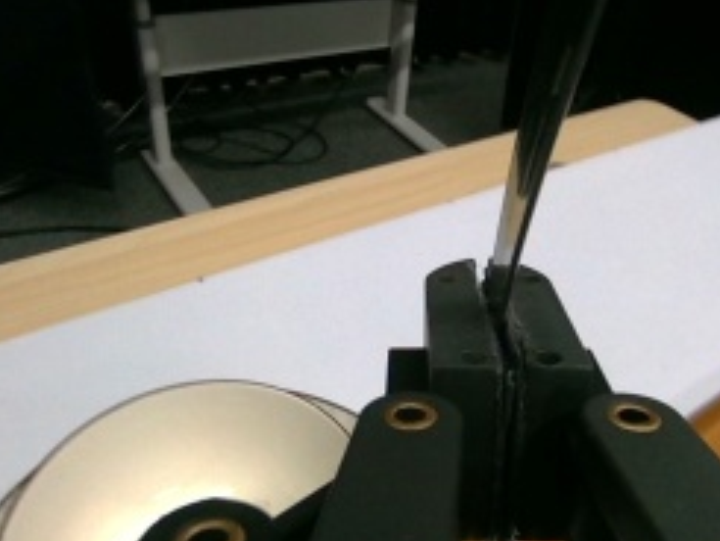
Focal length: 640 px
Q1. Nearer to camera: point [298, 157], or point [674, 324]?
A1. Point [674, 324]

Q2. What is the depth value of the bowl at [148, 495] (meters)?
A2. About 0.246 meters

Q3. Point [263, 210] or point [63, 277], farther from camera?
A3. Point [263, 210]

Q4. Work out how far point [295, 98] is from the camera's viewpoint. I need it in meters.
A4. About 2.072 meters

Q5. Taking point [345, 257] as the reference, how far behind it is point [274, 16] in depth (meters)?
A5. About 1.284 meters

